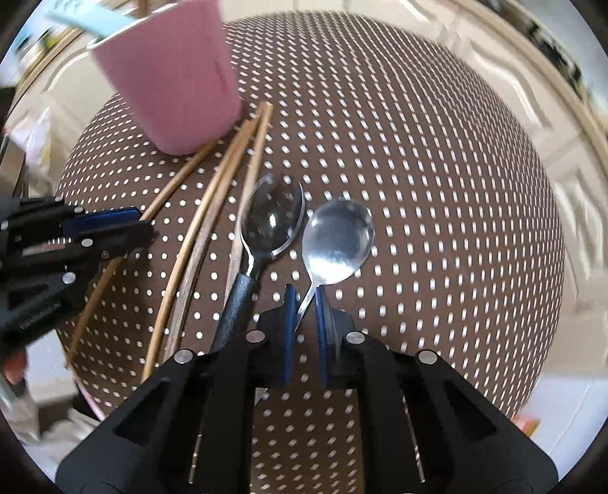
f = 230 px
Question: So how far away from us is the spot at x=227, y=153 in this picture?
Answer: 137 mm

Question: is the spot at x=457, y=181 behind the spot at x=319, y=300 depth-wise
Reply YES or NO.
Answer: YES

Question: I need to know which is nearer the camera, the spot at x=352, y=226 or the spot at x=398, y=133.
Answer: the spot at x=352, y=226

